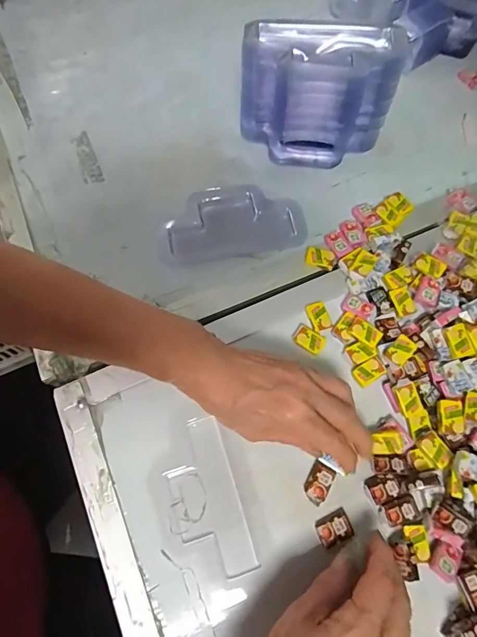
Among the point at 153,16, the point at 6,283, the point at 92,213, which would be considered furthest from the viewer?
the point at 153,16

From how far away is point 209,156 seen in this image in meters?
0.440

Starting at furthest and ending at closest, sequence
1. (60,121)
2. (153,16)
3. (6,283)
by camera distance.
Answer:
1. (153,16)
2. (60,121)
3. (6,283)

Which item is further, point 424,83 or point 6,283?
point 424,83

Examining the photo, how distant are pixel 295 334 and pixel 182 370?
12.2cm

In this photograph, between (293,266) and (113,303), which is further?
(293,266)

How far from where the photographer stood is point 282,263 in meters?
0.398

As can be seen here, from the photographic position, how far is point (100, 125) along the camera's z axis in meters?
0.467

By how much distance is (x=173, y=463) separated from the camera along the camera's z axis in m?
0.336

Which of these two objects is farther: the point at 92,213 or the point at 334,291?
the point at 92,213

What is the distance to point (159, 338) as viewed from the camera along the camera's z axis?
0.938ft

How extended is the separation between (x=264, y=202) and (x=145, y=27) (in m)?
0.301

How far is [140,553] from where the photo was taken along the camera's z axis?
31.3 centimetres

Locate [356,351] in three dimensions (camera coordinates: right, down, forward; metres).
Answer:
(0.102, 0.029, 0.360)

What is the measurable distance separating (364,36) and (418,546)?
1.393 ft

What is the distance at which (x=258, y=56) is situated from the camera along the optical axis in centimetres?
36.4

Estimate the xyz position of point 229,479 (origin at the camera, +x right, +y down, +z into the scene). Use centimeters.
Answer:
(-0.7, 12.8, 33.2)

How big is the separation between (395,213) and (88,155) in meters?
0.330

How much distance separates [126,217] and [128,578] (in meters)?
0.316

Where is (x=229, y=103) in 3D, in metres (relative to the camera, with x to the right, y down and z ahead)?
(-0.010, -0.239, 0.465)

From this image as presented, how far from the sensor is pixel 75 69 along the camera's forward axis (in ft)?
1.673

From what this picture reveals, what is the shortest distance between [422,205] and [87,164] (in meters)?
0.352

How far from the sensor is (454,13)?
1.524 feet
